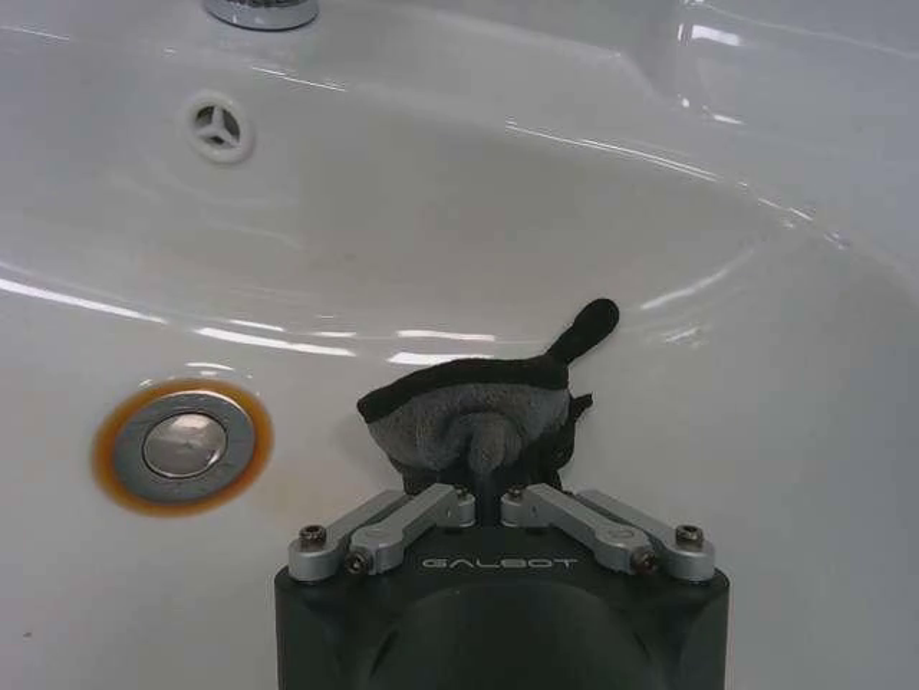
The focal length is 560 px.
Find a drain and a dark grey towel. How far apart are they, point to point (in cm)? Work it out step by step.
Drain: pixel (184, 442), depth ~ 25.2 cm
Dark grey towel: pixel (463, 410), depth ~ 19.8 cm
Gap in the image plane ~ 12.6 cm
Depth gap = 25.2 - 19.8 = 5.4 cm
Total distance = sqrt(gap in the image plane**2 + depth gap**2) = sqrt(12.6**2 + 5.4**2) = 13.7 cm
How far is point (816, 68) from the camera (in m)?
0.271
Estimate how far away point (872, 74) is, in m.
0.270
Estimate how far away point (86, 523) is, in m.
0.228
